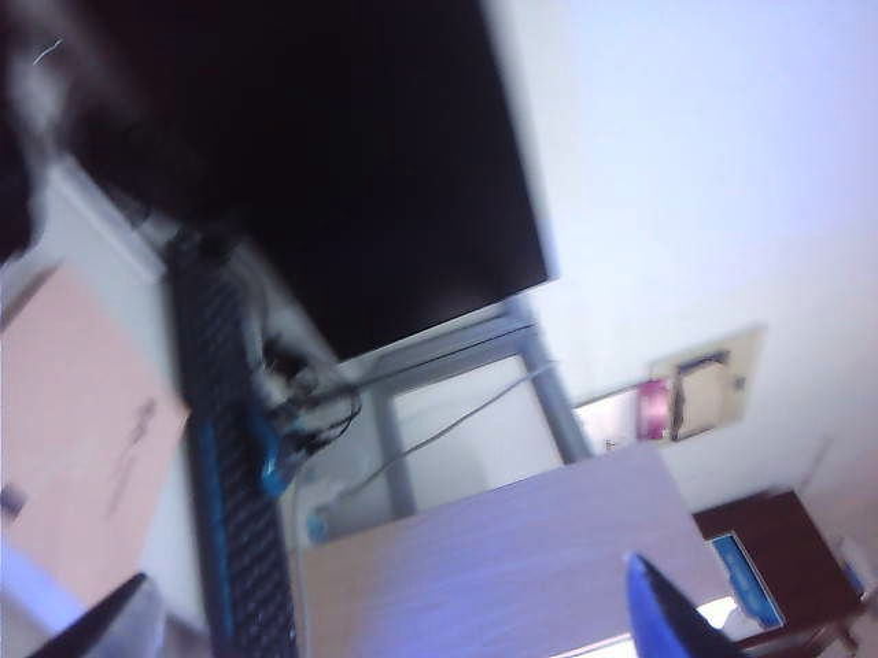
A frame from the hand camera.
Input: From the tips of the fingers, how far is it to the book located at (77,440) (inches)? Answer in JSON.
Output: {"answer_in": 14.6}
